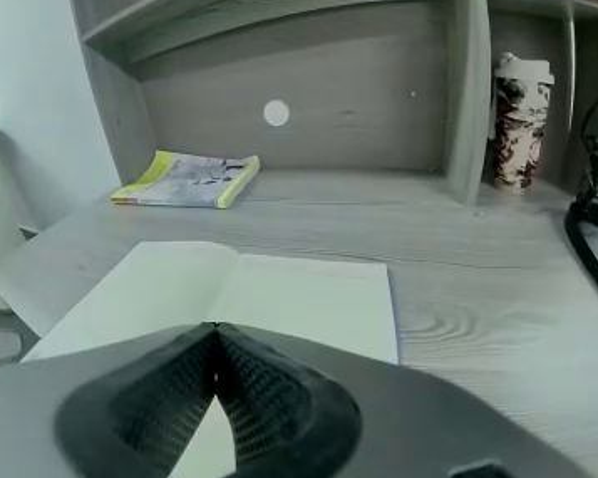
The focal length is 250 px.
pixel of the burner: not in view
camera range to point (121, 2): 30.1 cm
measured depth of point (211, 39): 35.9 cm
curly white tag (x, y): not found
